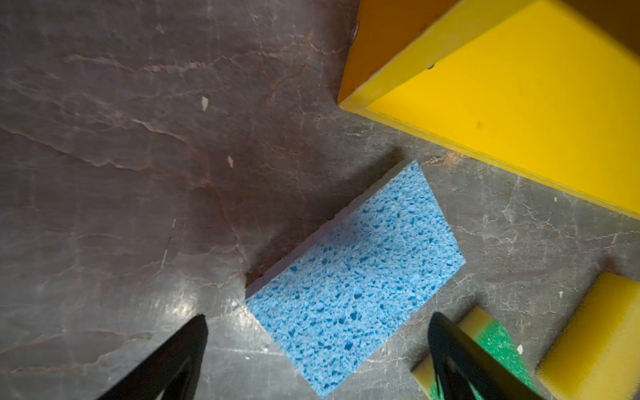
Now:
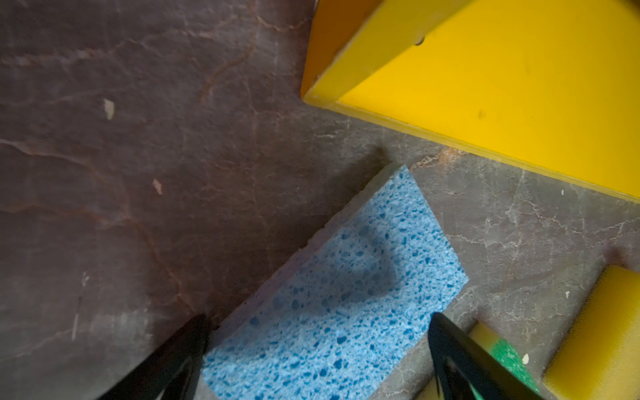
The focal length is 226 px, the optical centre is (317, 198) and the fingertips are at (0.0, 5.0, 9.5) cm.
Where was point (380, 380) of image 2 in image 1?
[386, 336]
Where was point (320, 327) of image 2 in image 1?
[341, 281]
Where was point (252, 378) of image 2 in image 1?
[287, 315]
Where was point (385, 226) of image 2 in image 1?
[397, 207]
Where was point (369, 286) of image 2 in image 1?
[382, 254]
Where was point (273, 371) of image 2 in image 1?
[304, 312]
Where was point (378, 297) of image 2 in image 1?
[389, 264]
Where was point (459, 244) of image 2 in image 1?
[459, 234]
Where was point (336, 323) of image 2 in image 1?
[354, 280]
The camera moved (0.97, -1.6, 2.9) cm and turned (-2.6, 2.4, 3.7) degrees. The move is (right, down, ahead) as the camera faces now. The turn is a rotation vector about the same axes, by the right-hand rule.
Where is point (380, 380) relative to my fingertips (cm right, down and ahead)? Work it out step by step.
In image 1: (386, 336)
Lens distortion: small
Corrected for the turn = (386, 336) rotated by (2.6, -2.4, -3.7) degrees = (382, 317)
Shift in y = 317 - 380 = -63 px
Pixels from centre = 317 - 198 = 119 px
Depth = (focal length * move down - pixels from centre * move ahead) / shift = (226 * (-1.6) - 119 * 2.9) / (-63) = (-361.6 - 345.1) / (-63) = -706.7 / (-63) = 11.2 cm
Right of the camera ~ 3.1 cm
Down from the camera ~ 8.5 cm
Offset = (right, down, depth) - fingertips = (3.1, 8.5, 11.2) - (0.0, 5.0, 9.5) = (3.1, 3.5, 1.7) cm
Is that point where the fingertips would close? no
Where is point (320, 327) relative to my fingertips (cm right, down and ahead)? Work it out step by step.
In image 1: (341, 281)
Lens distortion: small
Corrected for the turn = (341, 281) rotated by (2.6, -2.4, -3.7) degrees = (336, 268)
Shift in y = 268 - 327 = -59 px
Pixels from centre = 268 - 198 = 70 px
Depth = (focal length * move down - pixels from centre * move ahead) / shift = (226 * (-1.6) - 70 * 2.9) / (-59) = (-361.6 - 203) / (-59) = -564.6 / (-59) = 9.6 cm
Right of the camera ~ 0.1 cm
Down from the camera ~ 5.1 cm
Offset = (right, down, depth) - fingertips = (0.1, 5.1, 9.6) - (0.0, 5.0, 9.5) = (0.1, 0.1, 0.1) cm
Is that point where the fingertips would close? yes
